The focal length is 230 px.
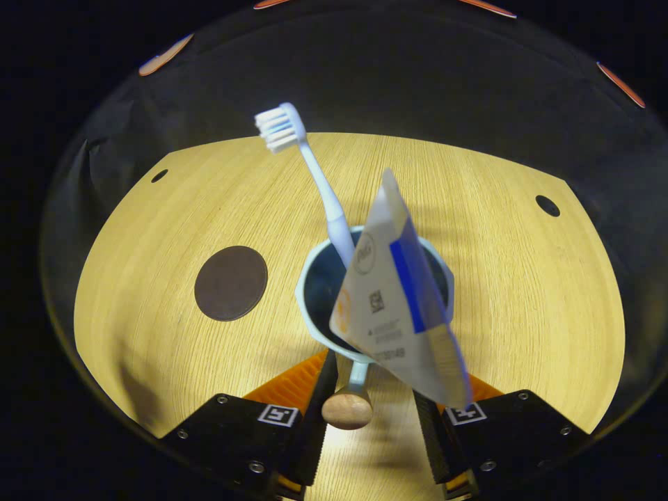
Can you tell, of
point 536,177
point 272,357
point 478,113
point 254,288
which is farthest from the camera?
point 536,177

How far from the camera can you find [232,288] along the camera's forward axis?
0.691 ft

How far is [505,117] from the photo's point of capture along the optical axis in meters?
0.221

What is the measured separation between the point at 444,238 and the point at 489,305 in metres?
0.096

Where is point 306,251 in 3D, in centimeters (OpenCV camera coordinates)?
(-2.8, 0.1, 22.6)

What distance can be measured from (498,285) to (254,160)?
0.420 meters

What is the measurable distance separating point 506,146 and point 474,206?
205 mm

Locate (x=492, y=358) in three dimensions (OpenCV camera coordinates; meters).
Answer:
(0.136, 0.111, 0.140)

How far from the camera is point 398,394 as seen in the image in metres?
0.139

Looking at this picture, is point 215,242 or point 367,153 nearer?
point 215,242

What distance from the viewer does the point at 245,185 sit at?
1.012 ft

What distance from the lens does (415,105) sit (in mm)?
278

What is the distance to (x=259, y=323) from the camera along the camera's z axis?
0.613ft

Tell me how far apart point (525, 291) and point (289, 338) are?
0.800 ft

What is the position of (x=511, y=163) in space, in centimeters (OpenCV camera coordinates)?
(34.6, -20.7, 31.1)

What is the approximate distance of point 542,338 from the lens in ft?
0.444

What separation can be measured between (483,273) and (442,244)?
0.057 meters

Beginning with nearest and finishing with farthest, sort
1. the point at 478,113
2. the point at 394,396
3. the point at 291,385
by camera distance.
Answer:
the point at 291,385, the point at 394,396, the point at 478,113

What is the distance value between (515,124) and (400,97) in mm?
207

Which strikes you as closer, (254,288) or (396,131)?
(254,288)

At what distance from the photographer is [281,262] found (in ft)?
0.727

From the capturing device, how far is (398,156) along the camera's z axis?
0.324 m

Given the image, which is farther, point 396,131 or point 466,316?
point 396,131
